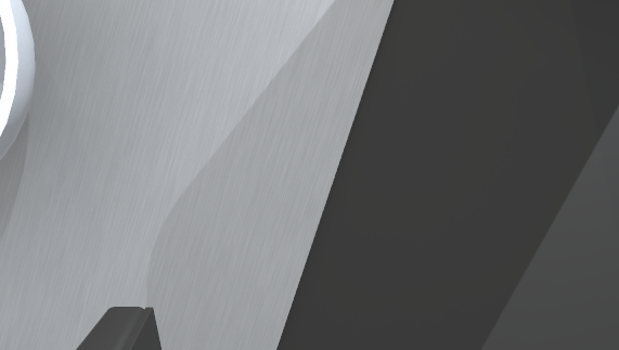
1. Is the camera more than 200 mm away from pixel x=304, y=163?
No.
2. Q: distance between pixel x=402, y=37 and pixel x=344, y=219? (in mm)
Approx. 54 mm.
3. Any idea how far pixel x=502, y=244 is from pixel x=126, y=74? (in mm)
Approx. 118 mm.
4. Find out if pixel x=502, y=244 is farther than 300 mm from the camera
No.
5. what depth is pixel x=550, y=176 at
(in mm)
Approx. 139 mm.
